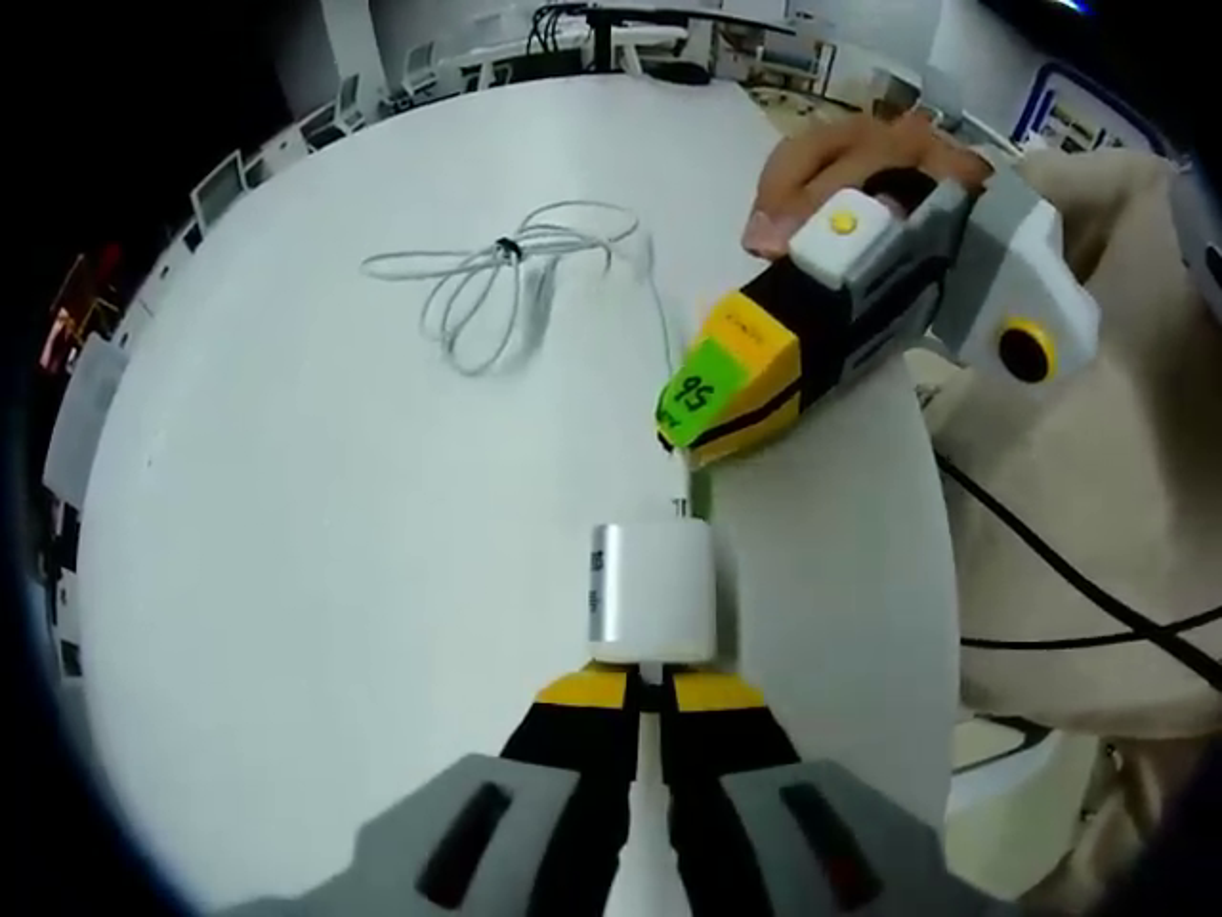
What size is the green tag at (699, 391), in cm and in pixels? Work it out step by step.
Physical size: about 3.1 cm
Opposite edges: (666, 437), (728, 354)
Size in pixels = sqrt((728 - 666)^2 + (437 - 354)^2) = 104 px
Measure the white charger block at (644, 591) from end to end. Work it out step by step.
Physical size: about 3.4 cm
Opposite edges: (590, 591), (715, 591)
Size in pixels = 715 - 590 = 125 px
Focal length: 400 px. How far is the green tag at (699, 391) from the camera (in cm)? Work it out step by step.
Distance = focal length * physical size / size in pixels = 400 * 3.1 / 104 = 11.9 cm
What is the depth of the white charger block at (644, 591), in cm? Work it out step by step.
Distance = focal length * physical size / size in pixels = 400 * 3.4 / 125 = 10.9 cm
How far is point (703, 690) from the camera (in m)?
0.089
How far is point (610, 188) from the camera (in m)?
0.233
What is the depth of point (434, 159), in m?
0.281
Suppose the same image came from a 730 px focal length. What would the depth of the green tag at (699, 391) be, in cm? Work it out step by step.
Distance = focal length * physical size / size in pixels = 730 * 3.1 / 104 = 21.8 cm
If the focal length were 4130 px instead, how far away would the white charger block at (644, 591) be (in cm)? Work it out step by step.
Distance = focal length * physical size / size in pixels = 4130 * 3.4 / 125 = 112.3 cm
